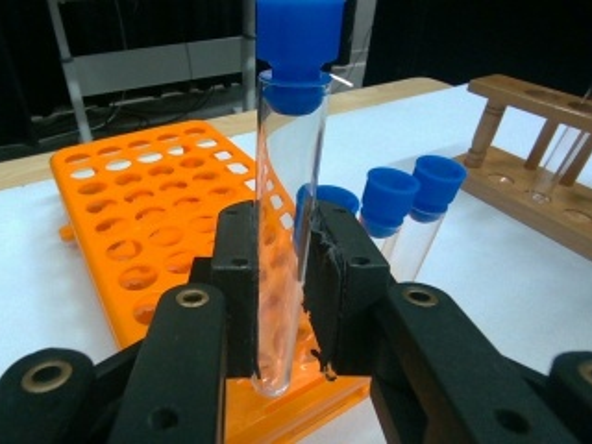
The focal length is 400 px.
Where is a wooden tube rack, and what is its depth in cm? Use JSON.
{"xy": [585, 219], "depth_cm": 28.3}
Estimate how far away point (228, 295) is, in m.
0.079
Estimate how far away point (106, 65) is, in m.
1.543
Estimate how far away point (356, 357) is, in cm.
8.0
